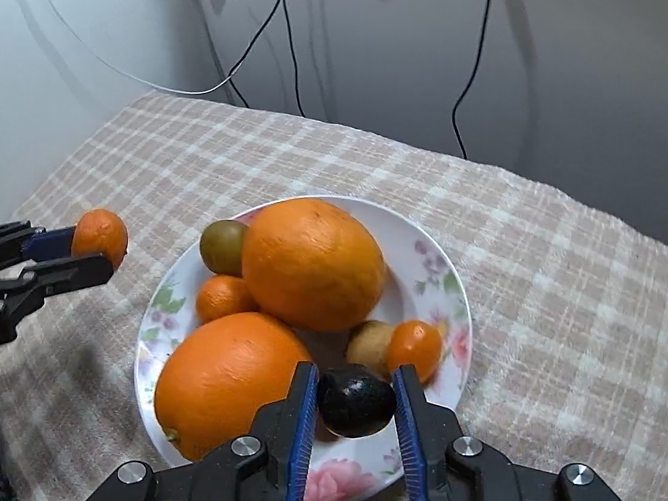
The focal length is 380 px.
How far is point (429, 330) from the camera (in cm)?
16.1
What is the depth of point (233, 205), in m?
0.29
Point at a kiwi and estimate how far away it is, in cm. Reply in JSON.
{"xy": [369, 346], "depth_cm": 17.1}
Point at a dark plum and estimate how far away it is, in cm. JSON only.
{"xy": [355, 402], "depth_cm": 11.1}
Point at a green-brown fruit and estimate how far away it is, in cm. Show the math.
Position in the image: (222, 245)
Edges: (218, 275), (226, 220)
Apparent size = sqrt((226 - 218)^2 + (275 - 220)^2) = 56 px
Real size: about 3.1 cm
Distance from the camera = focal length * real size / apparent size = 380 * 3.1 / 56 = 21.0 cm
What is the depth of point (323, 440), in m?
0.17
